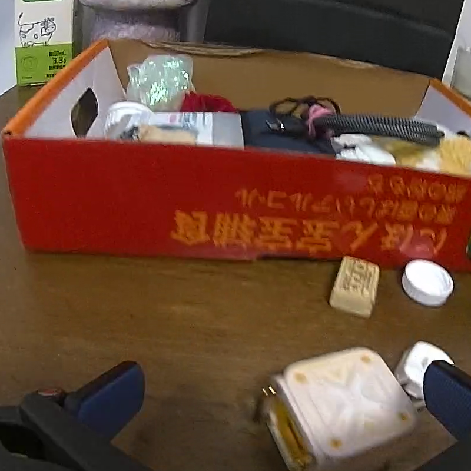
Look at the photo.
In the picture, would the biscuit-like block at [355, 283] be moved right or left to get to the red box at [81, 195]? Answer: Left.
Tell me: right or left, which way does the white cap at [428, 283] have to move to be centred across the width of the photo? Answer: Left.
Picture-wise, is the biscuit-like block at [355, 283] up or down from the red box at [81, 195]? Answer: Down.
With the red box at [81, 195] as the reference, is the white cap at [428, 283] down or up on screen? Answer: Down.
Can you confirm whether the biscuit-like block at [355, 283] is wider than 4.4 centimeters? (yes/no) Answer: No.
